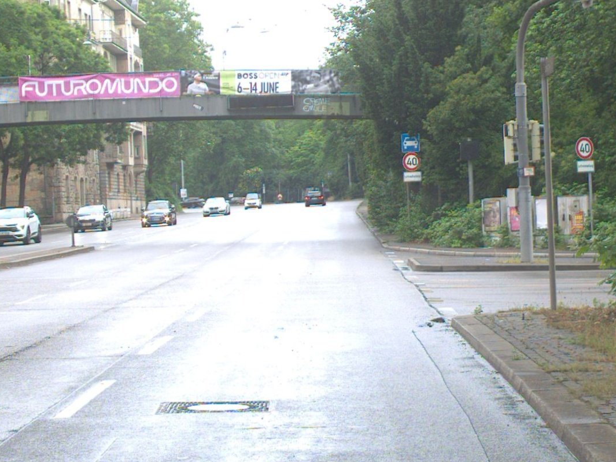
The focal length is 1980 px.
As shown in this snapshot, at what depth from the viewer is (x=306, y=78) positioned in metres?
74.7

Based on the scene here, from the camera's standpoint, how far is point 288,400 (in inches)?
591

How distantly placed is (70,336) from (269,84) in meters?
51.8

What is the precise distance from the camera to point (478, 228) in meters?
57.5

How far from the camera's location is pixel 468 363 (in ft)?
60.0

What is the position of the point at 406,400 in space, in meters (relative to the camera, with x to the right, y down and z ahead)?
(0.74, 1.28, 15.02)

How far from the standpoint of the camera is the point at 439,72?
62.4m

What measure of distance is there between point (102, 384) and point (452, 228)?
45.1 meters

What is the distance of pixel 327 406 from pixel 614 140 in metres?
47.4

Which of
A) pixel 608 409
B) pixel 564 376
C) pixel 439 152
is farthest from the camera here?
pixel 439 152

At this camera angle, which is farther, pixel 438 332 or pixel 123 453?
pixel 438 332

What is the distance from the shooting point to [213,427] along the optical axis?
13.4 m

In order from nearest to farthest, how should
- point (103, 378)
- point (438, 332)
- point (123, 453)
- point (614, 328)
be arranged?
point (123, 453) → point (103, 378) → point (614, 328) → point (438, 332)

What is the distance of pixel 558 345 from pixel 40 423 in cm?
637

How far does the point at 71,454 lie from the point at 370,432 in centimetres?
206

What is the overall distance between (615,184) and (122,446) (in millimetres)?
48928

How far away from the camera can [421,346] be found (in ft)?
67.4

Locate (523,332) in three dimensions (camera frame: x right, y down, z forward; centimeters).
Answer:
(221, 103, 2039)

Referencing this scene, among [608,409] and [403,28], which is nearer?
[608,409]

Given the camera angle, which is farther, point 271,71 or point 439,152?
point 271,71

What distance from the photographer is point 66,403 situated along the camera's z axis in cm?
1515

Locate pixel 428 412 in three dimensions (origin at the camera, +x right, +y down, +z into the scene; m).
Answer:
(0.86, 1.30, 14.22)

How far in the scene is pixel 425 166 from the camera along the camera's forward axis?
63.7m
